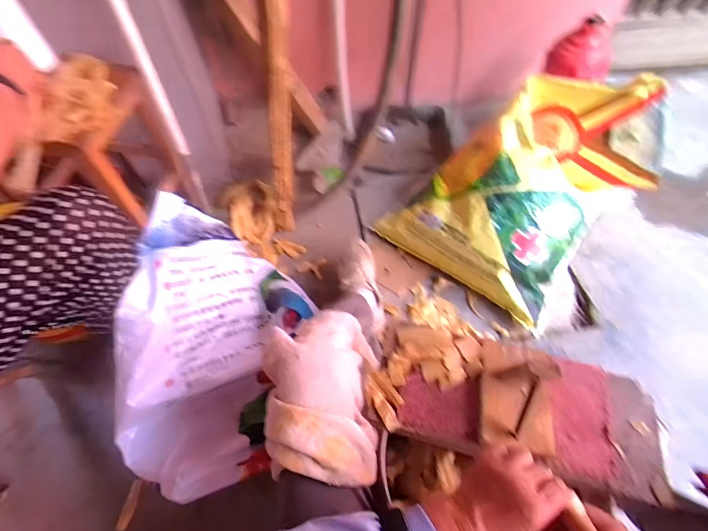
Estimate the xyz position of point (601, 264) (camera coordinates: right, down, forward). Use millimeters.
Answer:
(744, -4, 1084)

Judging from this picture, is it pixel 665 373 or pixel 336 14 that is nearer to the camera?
pixel 665 373

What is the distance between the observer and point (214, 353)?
0.73m

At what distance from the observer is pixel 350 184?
107.5 cm

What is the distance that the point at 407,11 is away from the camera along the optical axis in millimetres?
949

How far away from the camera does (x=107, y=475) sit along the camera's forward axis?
2.395ft

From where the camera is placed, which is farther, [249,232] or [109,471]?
[249,232]

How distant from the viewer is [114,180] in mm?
733

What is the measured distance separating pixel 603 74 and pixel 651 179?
28.4cm

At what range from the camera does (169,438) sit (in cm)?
67.8

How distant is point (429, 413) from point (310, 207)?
731mm

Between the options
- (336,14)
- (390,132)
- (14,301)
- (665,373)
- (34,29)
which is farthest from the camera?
(390,132)

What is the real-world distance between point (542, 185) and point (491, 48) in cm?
60.2

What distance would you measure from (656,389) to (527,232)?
49.1 centimetres

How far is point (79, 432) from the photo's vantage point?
764 millimetres

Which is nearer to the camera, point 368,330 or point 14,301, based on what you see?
point 14,301

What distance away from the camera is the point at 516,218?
0.83m

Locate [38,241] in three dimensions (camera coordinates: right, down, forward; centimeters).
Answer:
(-42.6, -3.2, 48.6)

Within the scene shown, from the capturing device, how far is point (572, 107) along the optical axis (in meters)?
0.87

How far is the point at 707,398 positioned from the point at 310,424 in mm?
958

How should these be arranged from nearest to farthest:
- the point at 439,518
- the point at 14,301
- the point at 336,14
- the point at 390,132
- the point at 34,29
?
the point at 439,518, the point at 14,301, the point at 34,29, the point at 336,14, the point at 390,132

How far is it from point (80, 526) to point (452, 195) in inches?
41.65

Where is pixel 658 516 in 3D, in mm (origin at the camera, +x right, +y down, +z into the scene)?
(498, 410, 588)
